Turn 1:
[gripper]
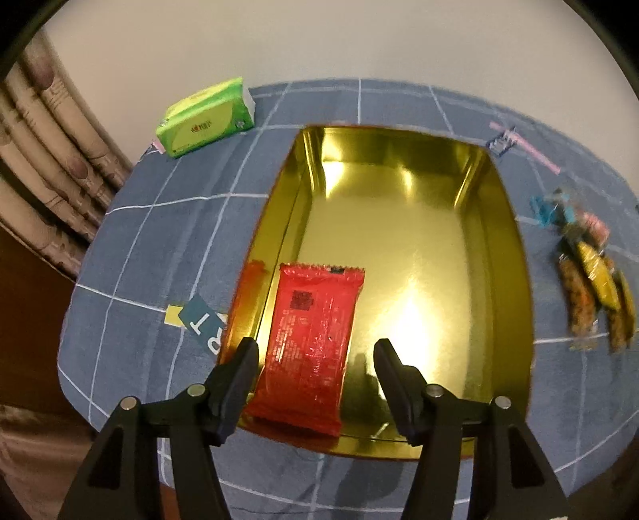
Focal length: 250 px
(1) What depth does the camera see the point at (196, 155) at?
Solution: 0.284 m
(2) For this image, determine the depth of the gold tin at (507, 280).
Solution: 0.136 m
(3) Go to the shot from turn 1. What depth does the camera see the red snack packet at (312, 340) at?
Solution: 0.152 m
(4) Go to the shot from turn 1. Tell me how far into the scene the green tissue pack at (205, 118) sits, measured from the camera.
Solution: 0.251 m
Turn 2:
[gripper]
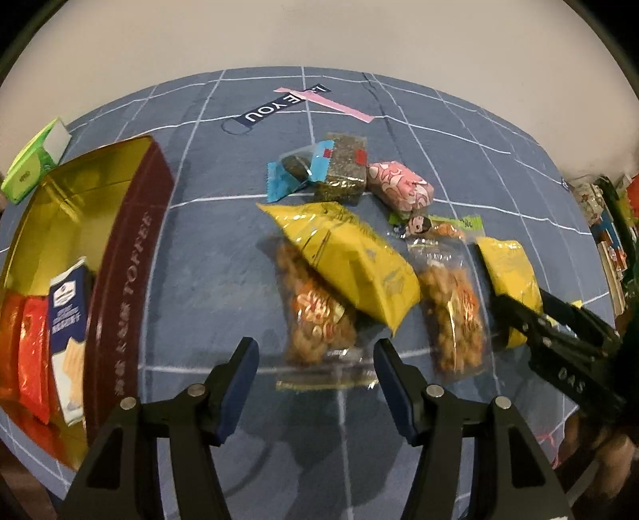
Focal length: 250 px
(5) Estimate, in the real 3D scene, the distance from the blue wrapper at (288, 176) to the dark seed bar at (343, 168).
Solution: 0.040 m
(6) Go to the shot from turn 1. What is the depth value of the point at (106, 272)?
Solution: 0.224 m
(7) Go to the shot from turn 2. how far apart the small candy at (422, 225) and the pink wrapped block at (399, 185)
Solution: 0.034 m
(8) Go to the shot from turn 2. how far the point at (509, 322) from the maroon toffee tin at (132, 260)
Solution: 0.266 m
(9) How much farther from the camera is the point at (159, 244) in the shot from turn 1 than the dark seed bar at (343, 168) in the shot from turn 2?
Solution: 0.060 m
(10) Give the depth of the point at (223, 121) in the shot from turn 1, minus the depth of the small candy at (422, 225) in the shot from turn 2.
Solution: 0.099 m
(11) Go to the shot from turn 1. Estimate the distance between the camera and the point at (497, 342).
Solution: 0.138 m
